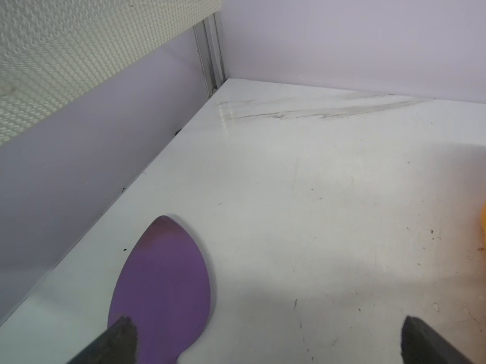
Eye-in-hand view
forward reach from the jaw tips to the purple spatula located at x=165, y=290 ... 0.081m.
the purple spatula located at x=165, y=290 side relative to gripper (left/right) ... Left.
